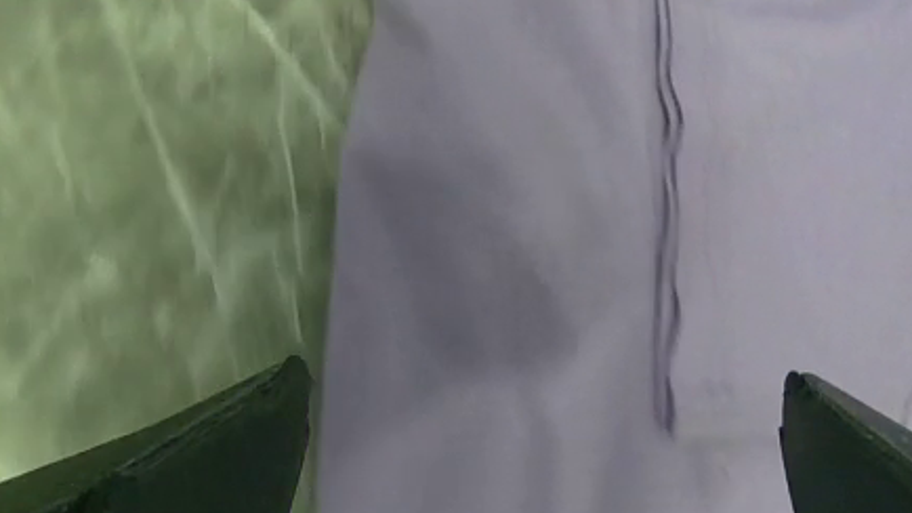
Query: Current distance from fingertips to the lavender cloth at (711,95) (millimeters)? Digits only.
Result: 129
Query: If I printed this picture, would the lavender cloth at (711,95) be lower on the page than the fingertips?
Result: no
